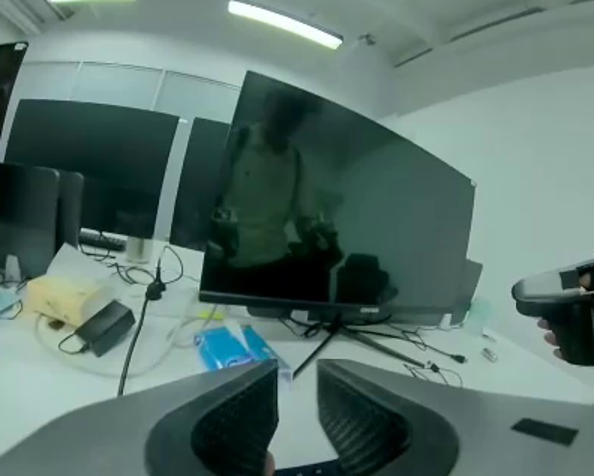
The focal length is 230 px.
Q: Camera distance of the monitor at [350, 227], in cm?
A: The distance between the lens and the monitor at [350, 227] is 36.9 centimeters.
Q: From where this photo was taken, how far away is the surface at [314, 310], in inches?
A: The surface at [314, 310] appears at a camera distance of 14.1 inches.
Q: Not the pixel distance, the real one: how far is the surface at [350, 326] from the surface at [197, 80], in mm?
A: In the real scene, the surface at [350, 326] and the surface at [197, 80] are separated by 2913 millimeters, point to point.
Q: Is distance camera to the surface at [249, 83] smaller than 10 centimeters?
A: No.
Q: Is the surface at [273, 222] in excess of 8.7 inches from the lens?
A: Yes.
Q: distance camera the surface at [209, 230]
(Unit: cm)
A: From where the picture was taken, the surface at [209, 230] is about 29.2 centimeters away.
